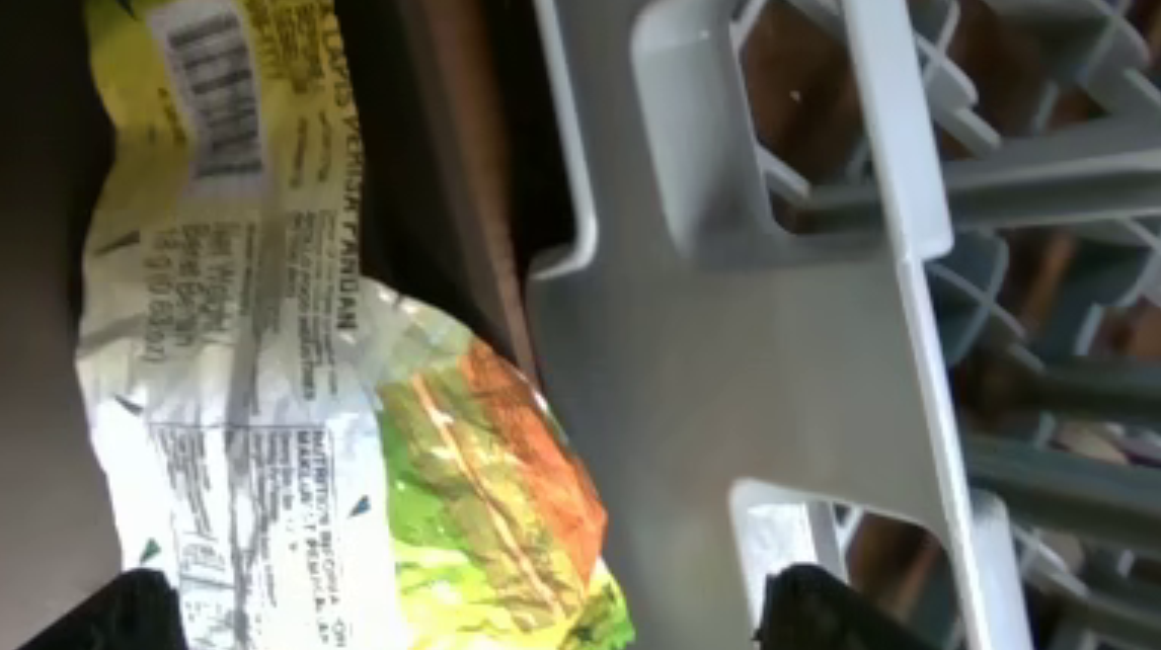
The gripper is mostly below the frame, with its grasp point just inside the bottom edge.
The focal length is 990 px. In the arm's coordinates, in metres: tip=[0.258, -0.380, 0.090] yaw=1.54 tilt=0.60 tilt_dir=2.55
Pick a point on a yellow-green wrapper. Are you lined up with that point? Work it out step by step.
Yellow-green wrapper: at (256, 423)
Spot straight below the gripper: (338, 518)
Offset right in the picture ≈ -0.011 m
Offset up in the picture ≈ 0.013 m
Picture right, in the arm's axes = (cos(yaw), sin(yaw)) = (cos(1.54), sin(1.54)) = (0.031, 1.000)
Picture up, in the arm's axes = (-sin(yaw), cos(yaw)) = (-1.000, 0.031)
Move = offset right × picture right + offset up × picture up = -0.011 × (0.031, 1.000) + 0.013 × (-1.000, 0.031) = (-0.013, -0.011) m
Target = tip + move = (0.258, -0.380) + (-0.013, -0.011) = (0.245, -0.391) m
Length of the move = √((-0.013)² + (-0.011)²) = 0.017 m
Lined up (within 0.02 m)? 0.017 < 0.02, so yes
